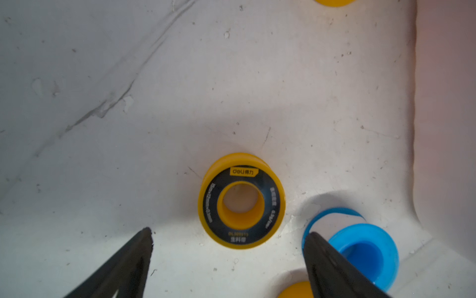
- How far should the fingers shift up or down, in the wrist frame, to be in line with the blue-white spool located at (366,250) in millimeters? A rough figure will do.
= down 26
- Camera view: the blue-white spool located at (366,250) left or right of the gripper?
= right
- Distance and direction, both horizontal and vertical, from the gripper's aim to the black-yellow spool located at (241,201) in millimeters? A rough figure will do.
= right 5, up 1
